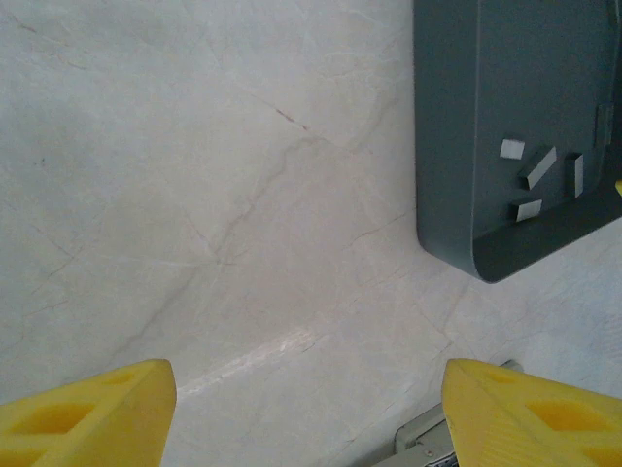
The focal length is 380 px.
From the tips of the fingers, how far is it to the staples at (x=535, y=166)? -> 25.6cm.
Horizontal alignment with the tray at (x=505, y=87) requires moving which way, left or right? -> Right.
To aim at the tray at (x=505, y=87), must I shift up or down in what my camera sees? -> Up.
